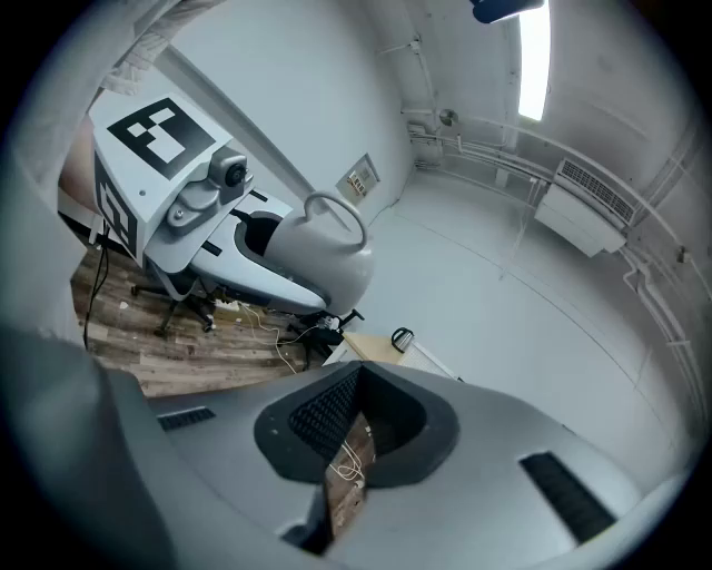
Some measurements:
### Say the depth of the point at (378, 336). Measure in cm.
137.1

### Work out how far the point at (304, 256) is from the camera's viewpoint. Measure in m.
0.133

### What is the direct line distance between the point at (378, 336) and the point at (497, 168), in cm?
226.3

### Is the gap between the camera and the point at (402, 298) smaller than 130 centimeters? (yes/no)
no

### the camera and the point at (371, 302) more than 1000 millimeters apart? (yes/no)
yes

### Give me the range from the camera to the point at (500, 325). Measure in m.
1.303

